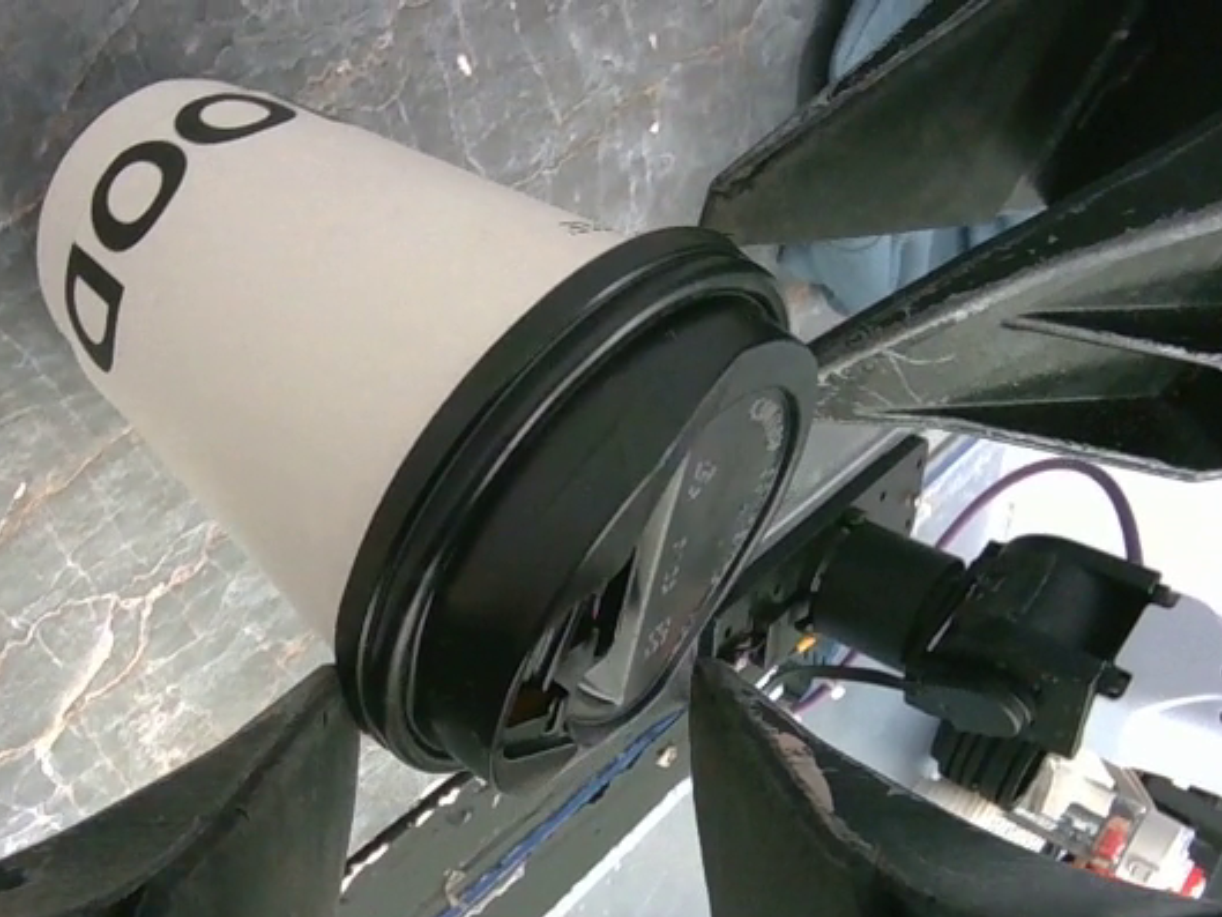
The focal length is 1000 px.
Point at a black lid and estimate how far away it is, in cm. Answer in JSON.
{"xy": [587, 483], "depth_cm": 11.6}
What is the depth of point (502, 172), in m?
0.263
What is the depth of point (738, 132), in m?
0.330
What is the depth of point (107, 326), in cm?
15.9
